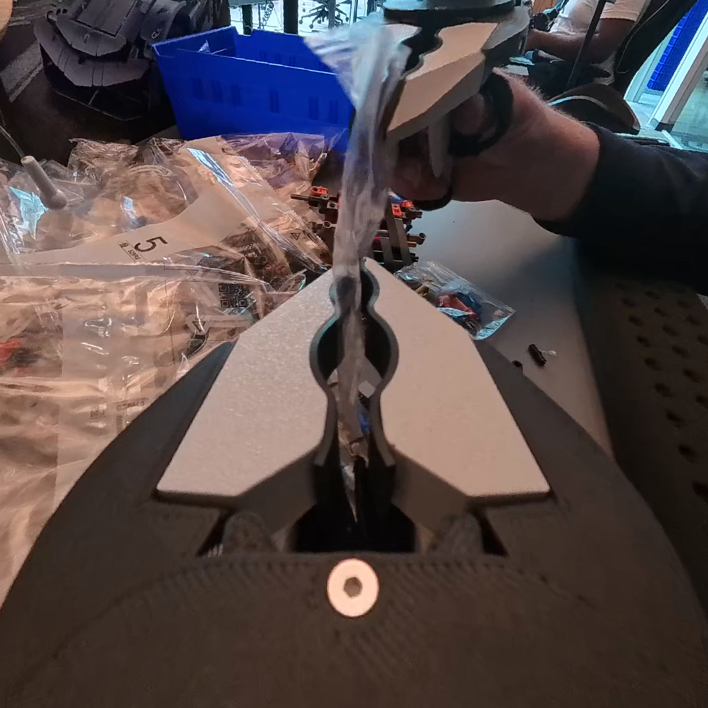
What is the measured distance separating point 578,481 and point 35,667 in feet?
0.248

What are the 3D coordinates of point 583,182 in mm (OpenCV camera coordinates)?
(172, -131, 291)

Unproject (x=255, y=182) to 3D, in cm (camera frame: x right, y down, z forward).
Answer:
(-8.4, -14.9, 33.2)

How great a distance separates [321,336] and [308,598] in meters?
0.056

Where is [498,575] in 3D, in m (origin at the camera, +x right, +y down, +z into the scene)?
(0.018, 0.027, 0.054)

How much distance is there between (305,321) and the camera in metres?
0.101

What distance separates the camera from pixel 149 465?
71 millimetres

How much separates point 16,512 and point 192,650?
0.615 ft

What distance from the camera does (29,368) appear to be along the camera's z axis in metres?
0.212

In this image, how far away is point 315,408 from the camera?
80 millimetres

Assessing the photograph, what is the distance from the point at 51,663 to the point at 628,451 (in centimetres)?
25.6

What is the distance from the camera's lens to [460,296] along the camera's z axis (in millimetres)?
314

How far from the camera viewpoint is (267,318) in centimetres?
10.2

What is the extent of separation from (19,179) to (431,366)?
33.3 cm

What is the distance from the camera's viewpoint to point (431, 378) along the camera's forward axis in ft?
0.281

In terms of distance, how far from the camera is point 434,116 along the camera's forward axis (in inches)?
6.05

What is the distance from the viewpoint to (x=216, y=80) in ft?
1.391

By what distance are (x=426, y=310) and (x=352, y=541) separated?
0.127 m
